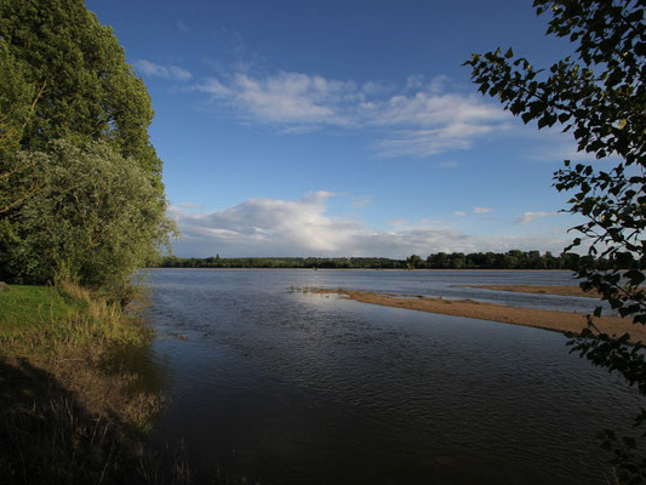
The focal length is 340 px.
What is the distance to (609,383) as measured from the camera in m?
15.8

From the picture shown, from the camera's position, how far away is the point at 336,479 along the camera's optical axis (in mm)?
8633

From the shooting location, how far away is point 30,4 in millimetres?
21978

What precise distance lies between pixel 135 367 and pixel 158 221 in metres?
13.2

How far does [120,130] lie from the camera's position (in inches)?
1080

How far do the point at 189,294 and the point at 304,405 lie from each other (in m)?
49.9

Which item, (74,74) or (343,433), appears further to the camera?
(74,74)

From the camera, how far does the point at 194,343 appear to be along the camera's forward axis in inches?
822

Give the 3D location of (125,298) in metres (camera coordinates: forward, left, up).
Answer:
(25.01, 14.91, -4.25)

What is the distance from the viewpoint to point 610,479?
355 inches

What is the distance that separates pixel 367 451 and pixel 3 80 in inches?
952

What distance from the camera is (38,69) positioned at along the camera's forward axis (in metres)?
21.6

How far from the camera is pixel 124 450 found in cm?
800

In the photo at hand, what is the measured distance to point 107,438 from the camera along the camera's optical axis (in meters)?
8.43

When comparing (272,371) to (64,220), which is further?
(64,220)

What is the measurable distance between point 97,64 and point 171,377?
25572 millimetres

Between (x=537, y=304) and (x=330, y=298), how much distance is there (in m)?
27.8

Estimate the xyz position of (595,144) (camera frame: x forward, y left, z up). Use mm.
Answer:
(4206, -3276, 1174)

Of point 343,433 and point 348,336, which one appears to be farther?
point 348,336

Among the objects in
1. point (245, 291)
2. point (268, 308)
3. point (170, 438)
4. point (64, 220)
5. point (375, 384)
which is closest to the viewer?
point (170, 438)

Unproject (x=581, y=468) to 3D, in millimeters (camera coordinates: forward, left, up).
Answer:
(9513, -7027, -6173)

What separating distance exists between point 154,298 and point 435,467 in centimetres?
4746

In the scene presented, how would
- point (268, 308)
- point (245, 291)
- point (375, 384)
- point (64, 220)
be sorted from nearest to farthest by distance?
point (375, 384) → point (64, 220) → point (268, 308) → point (245, 291)
